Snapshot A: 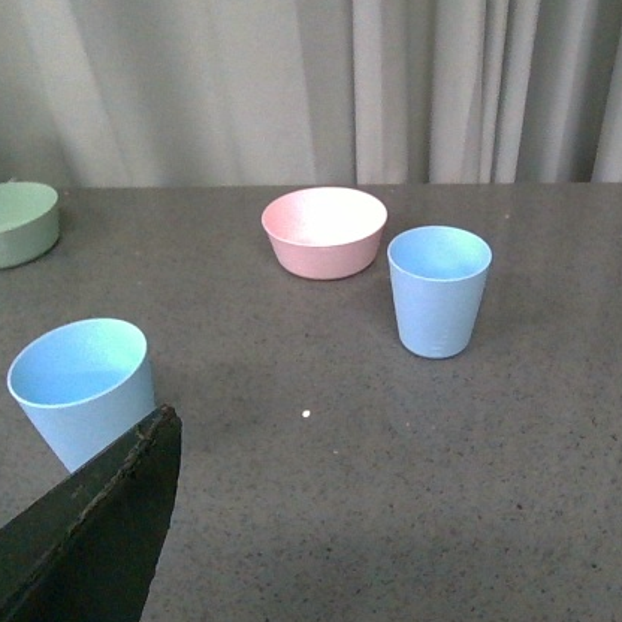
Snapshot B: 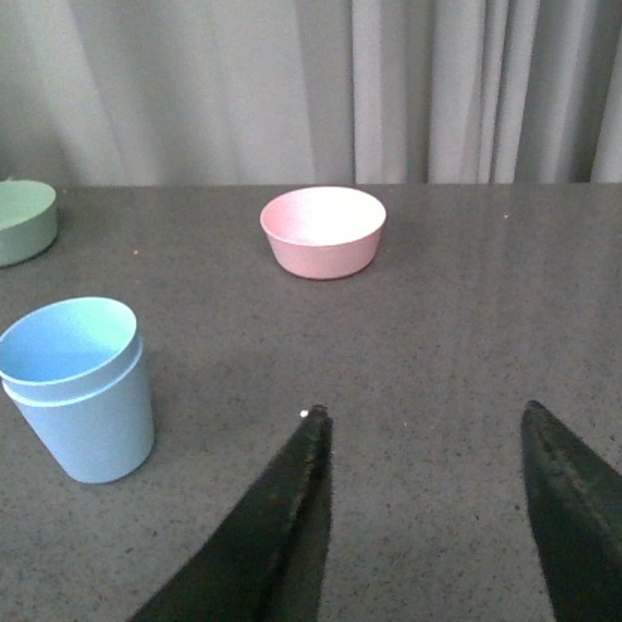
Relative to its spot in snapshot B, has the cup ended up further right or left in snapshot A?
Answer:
right
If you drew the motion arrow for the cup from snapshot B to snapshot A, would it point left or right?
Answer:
right
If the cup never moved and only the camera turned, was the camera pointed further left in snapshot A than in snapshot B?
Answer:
yes
